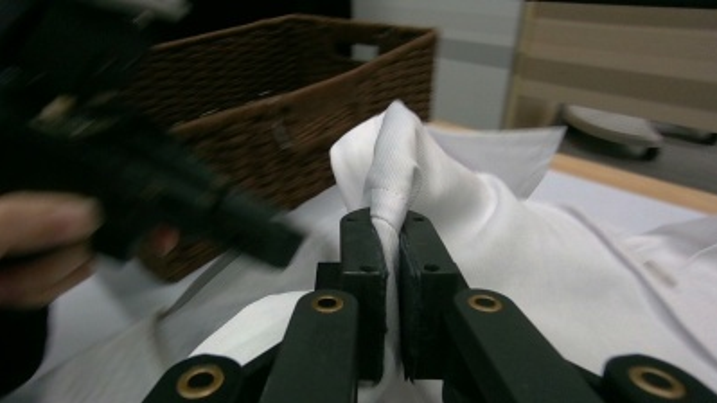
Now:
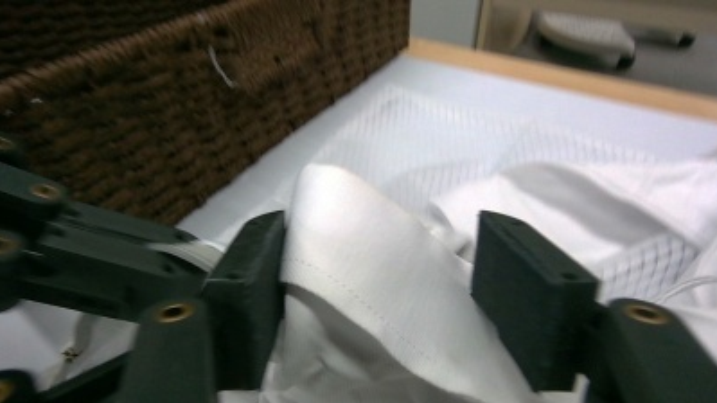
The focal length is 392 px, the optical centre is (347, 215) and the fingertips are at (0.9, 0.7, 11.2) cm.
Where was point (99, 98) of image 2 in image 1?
[198, 149]
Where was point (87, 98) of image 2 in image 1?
[190, 148]
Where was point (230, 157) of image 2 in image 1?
[276, 201]
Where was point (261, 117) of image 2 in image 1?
[305, 173]
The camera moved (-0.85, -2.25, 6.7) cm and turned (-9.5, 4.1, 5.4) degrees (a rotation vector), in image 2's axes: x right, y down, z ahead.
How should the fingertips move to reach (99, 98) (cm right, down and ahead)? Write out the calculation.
In image 1: (198, 149)
Lens distortion: small
With the camera's turn undone = (198, 149) rotated by (9.5, -4.1, -5.4) degrees = (149, 93)
Shift in x = 149 − 99 = 50 px
Pixels from centre = 149 − 347 = -198 px
Depth = (focal length × move right − pixels from centre × move ahead) / shift = (392 × (-0.85) − (-198) × 6.7) / 50 = (-333.2 − (-1326.6)) / 50 = 993.4 / 50 = 19.9 cm
Right of the camera = (x − centre x) × depth / focal length = (99 − 347) × 19.9 / 392 = -12.6 cm
Down from the camera = (y − centre y) × depth / focal length = (98 − 215) × 19.9 / 392 = -5.9 cm
Offset = (right, down, depth) − fingertips = (-12.6, -5.9, 19.9) − (0.9, 0.7, 11.2) = (-13.5, -6.6, 8.7) cm
Between the fingers? no
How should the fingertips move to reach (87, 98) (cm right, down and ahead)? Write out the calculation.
In image 1: (190, 148)
Lens distortion: small
With the camera's turn undone = (190, 148) rotated by (9.5, -4.1, -5.4) degrees = (140, 93)
Shift in x = 140 − 87 = 53 px
Pixels from centre = 140 − 347 = -207 px
Depth = (focal length × move right − pixels from centre × move ahead) / shift = (392 × (-0.85) − (-207) × 6.7) / 53 = (-333.2 − (-1386.9)) / 53 = 1053.7 / 53 = 19.9 cm
Right of the camera ≈ -13.4 cm
Down from the camera ≈ -6.1 cm
Offset = (right, down, depth) − fingertips = (-13.4, -6.1, 19.9) − (0.9, 0.7, 11.2) = (-14.3, -6.8, 8.7) cm
Between the fingers? no
